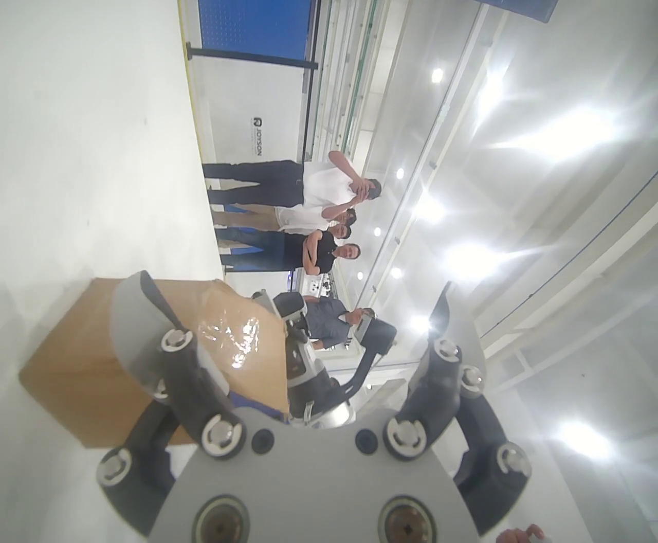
Which is nearer to the camera, would you say: the spot at pixel (x=247, y=160) or the spot at pixel (x=534, y=209)?
[A] the spot at pixel (x=534, y=209) [B] the spot at pixel (x=247, y=160)
B
Do you think the spot at pixel (x=553, y=240) or the spot at pixel (x=381, y=289) is closer to the camera?
[A] the spot at pixel (x=381, y=289) [B] the spot at pixel (x=553, y=240)
B
Find which of the spot at pixel (x=425, y=475) and the spot at pixel (x=408, y=76) lies farther from the camera.
[A] the spot at pixel (x=425, y=475) [B] the spot at pixel (x=408, y=76)
B
